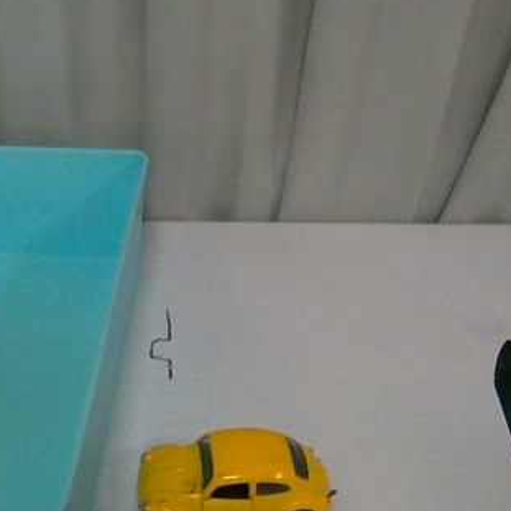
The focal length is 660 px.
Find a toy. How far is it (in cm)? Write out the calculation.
Pixel: (242, 478)
Endpoints: (139, 488), (325, 474)
Size in pixels = sqrt((325 - 139)^2 + (488 - 474)^2) = 187 px
True size ≈ 10.1 cm
Distance from the camera = focal length * true size / size in pixels = 660 * 10.1 / 187 = 35.6 cm
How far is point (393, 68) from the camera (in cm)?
51.4
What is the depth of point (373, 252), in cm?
57.7
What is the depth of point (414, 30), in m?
0.50
